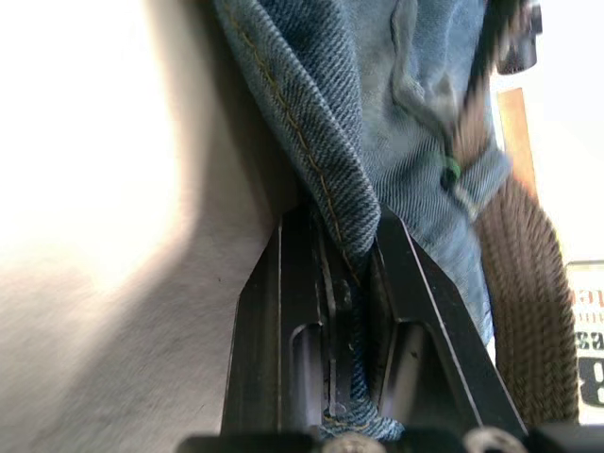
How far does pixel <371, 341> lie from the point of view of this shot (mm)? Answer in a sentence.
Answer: The depth of pixel <371, 341> is 66 millimetres.
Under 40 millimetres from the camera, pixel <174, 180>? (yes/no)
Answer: No.
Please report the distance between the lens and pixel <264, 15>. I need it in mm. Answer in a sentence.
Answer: Looking through the camera, pixel <264, 15> is about 66 millimetres away.
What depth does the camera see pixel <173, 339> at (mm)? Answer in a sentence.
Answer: In camera coordinates, pixel <173, 339> has a depth of 74 millimetres.
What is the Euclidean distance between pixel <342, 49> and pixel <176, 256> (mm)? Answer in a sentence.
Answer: The direct distance between pixel <342, 49> and pixel <176, 256> works out to 52 millimetres.
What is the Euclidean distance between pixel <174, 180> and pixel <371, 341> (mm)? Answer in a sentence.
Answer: The vector from pixel <174, 180> to pixel <371, 341> has a length of 50 millimetres.
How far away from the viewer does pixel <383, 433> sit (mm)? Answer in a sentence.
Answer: The estimated depth of pixel <383, 433> from the camera is 81 millimetres.
